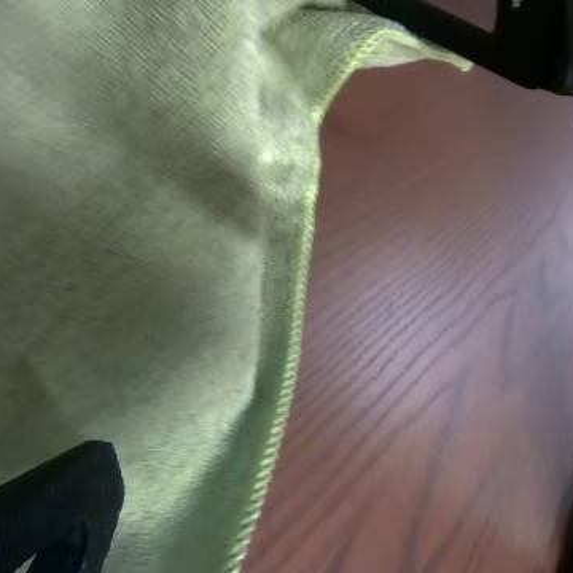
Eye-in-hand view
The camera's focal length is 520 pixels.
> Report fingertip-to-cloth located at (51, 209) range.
The fingertips are 8.3 cm from the cloth located at (51, 209).
